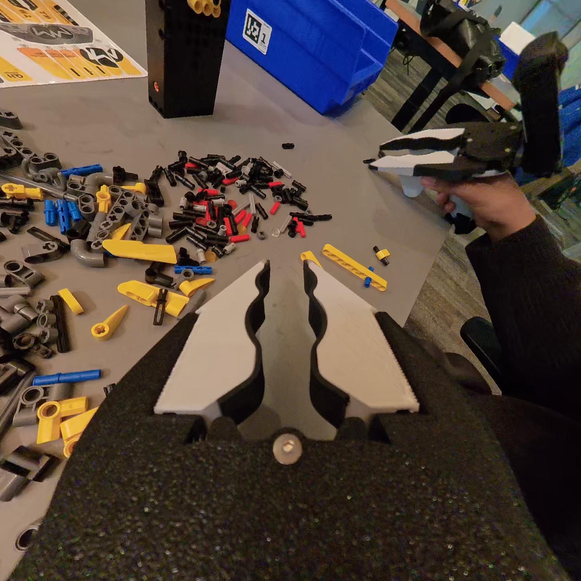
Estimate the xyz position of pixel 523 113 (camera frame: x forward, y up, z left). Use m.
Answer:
(0.243, 0.172, -0.225)

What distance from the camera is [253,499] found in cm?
4.5

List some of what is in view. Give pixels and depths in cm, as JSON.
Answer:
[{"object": "printed sheet", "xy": [54, 43], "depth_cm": 21.9}, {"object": "black tower", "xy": [184, 53], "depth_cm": 20.1}, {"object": "blue pin", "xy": [368, 282], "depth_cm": 23.3}, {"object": "grey table", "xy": [346, 189], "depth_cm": 30.6}]

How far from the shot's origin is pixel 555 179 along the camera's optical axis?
327.0cm

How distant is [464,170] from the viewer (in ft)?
0.93

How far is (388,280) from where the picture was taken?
0.841 feet

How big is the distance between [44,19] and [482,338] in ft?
2.07

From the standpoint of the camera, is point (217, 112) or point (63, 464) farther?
point (217, 112)

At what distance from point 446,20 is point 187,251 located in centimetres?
156.8

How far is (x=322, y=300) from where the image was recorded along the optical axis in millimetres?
102

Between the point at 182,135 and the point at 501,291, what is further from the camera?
the point at 501,291

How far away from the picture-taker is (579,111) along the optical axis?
133.4cm

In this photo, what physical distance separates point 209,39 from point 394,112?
343.3 centimetres

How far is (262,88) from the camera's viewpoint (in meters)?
0.34

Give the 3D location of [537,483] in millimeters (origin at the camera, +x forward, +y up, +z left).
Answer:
(196, -148, -190)

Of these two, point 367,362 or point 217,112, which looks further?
point 217,112

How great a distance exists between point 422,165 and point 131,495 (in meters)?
0.37

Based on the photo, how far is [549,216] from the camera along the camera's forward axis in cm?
338.8
